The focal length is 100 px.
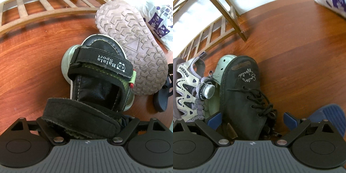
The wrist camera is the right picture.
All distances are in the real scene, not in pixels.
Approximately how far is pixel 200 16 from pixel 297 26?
1.421ft

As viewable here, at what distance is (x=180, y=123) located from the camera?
62mm

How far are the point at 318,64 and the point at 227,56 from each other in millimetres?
211

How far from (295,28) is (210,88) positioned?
27.2cm

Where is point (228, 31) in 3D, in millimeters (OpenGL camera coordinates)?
(-90, 168, -258)

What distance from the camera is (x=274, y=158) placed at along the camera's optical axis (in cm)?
4.1

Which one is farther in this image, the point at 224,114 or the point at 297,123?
the point at 224,114

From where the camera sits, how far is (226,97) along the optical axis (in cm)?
12.7

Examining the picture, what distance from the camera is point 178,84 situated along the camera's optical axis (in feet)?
0.463

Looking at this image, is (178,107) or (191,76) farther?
(191,76)

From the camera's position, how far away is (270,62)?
0.228m

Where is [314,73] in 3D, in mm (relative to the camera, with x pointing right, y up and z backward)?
(112, 26, -180)

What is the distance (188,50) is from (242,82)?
489 millimetres

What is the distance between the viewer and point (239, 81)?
0.141 metres

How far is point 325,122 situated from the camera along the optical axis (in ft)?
0.237

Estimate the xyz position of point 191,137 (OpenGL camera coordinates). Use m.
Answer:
(-0.046, -0.034, -0.049)

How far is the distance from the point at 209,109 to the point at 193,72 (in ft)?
0.304

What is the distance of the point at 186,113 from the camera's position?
132mm

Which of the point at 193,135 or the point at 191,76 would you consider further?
the point at 191,76

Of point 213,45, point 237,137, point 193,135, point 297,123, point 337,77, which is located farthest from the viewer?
point 213,45

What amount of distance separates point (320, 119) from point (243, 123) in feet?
0.381

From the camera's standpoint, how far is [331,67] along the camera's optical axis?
0.168 meters

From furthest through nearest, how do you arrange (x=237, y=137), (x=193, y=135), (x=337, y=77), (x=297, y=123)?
(x=337, y=77) > (x=237, y=137) > (x=297, y=123) > (x=193, y=135)
